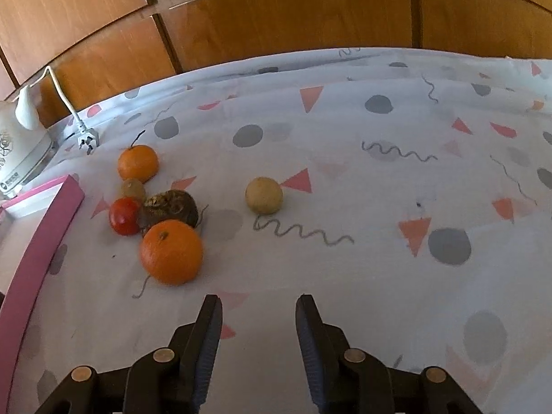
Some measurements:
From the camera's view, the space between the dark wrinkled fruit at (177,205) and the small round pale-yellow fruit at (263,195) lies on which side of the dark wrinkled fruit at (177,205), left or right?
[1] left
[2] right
2
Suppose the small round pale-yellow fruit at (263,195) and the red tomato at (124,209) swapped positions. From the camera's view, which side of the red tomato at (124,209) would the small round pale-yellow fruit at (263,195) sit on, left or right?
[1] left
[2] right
1
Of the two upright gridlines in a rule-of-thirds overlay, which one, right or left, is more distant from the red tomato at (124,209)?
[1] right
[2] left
1
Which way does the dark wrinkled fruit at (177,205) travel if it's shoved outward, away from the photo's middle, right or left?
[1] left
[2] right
1
